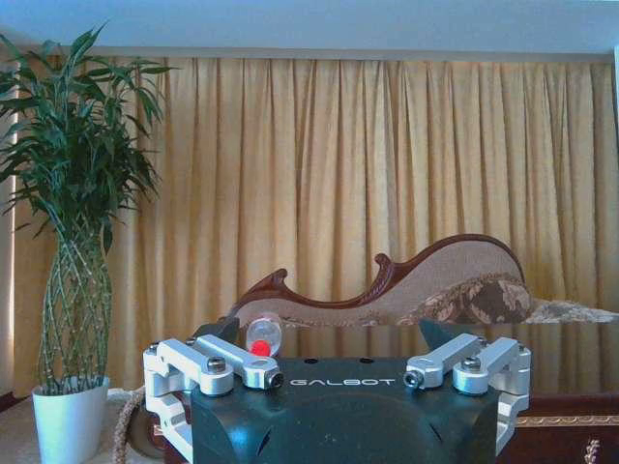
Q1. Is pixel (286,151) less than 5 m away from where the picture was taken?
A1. yes

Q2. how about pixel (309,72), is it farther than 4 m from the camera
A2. no

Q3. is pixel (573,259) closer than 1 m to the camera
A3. no

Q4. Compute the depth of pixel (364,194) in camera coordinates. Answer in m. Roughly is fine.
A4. Pixel (364,194) sits about 2.6 m away.

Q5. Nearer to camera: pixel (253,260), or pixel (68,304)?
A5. Pixel (68,304) is closest.

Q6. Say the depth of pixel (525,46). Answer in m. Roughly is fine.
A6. It's roughly 2.4 m from the lens.

